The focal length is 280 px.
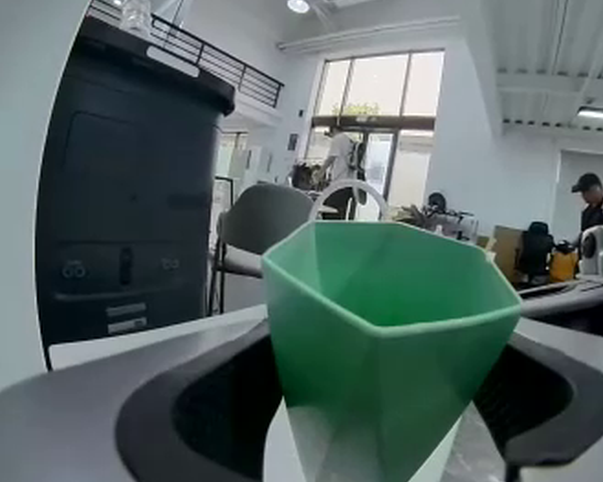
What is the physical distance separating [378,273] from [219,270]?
1226 mm

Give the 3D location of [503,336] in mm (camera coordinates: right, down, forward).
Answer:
(55, 30, 65)

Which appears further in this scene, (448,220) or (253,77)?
(253,77)

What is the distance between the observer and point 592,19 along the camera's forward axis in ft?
3.13

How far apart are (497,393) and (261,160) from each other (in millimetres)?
7419

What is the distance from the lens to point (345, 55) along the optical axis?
5697mm

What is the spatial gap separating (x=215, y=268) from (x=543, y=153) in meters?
5.13

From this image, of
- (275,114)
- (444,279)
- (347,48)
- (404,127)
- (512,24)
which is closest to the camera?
(444,279)

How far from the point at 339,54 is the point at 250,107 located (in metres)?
2.62

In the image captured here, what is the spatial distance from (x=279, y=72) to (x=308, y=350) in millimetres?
8126

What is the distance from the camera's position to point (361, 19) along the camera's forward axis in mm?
4692

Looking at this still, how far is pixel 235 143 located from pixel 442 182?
5.37 meters

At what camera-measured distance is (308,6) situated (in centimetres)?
483.6

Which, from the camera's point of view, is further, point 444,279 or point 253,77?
point 253,77

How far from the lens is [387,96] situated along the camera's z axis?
5221 mm

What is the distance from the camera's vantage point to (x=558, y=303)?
103 millimetres

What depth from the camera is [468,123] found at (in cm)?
404.1

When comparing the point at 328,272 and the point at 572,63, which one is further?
the point at 572,63

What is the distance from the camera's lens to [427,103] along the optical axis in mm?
4684

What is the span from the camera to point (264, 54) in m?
6.20

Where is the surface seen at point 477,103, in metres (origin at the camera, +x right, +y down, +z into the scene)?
(3.121, -2.429, 3.869)

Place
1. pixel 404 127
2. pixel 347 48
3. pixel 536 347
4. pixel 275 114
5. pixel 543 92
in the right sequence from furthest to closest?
1. pixel 275 114
2. pixel 347 48
3. pixel 404 127
4. pixel 543 92
5. pixel 536 347

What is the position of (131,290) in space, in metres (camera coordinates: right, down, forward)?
(-0.400, 0.126, 0.643)
